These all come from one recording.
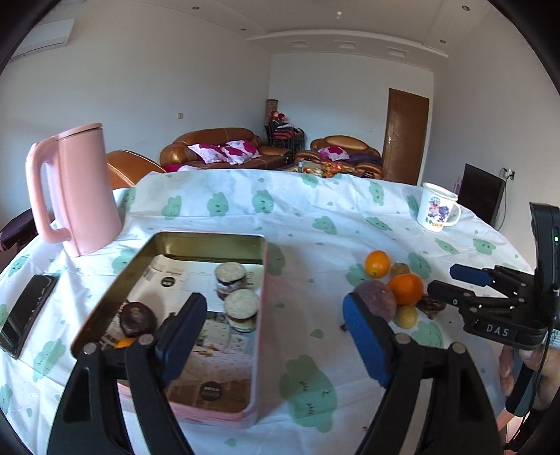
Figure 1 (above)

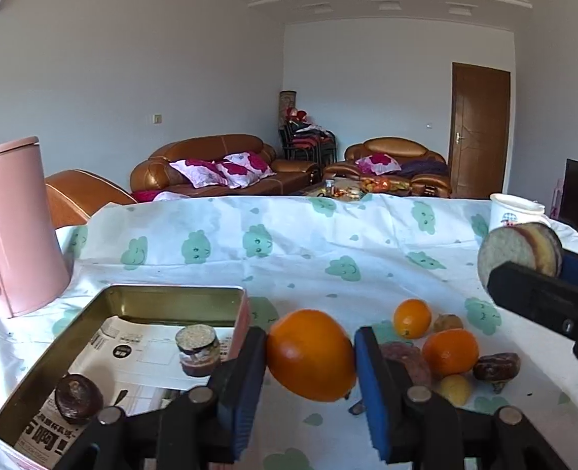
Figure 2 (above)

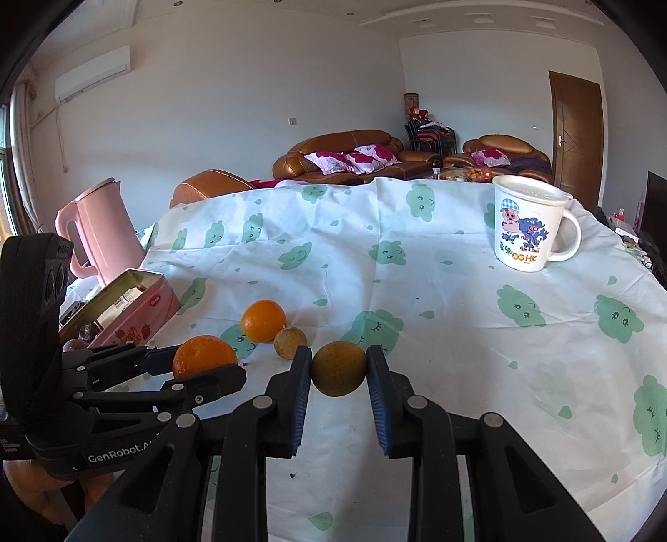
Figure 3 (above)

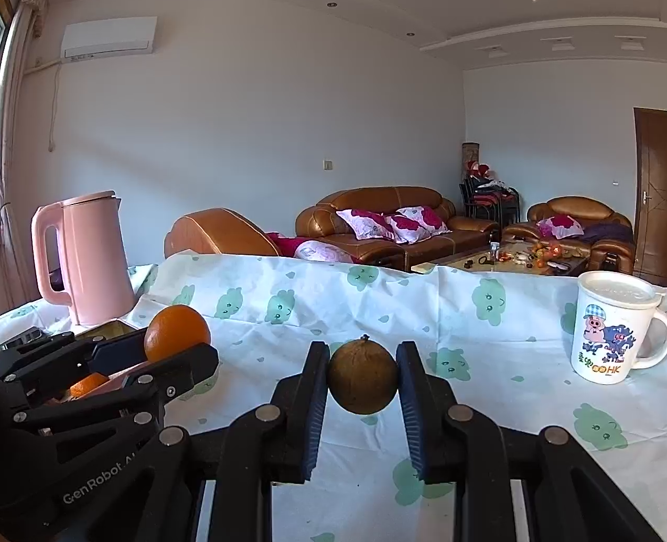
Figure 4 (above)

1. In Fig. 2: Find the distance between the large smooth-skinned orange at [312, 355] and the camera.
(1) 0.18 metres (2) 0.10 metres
(2) 0.10 metres
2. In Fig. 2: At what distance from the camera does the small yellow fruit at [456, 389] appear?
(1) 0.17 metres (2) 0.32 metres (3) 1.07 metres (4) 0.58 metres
(1) 0.17 metres
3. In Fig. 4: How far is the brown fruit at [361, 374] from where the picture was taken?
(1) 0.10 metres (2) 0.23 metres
(1) 0.10 metres
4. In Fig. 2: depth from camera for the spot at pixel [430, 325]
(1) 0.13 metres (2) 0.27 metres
(2) 0.27 metres
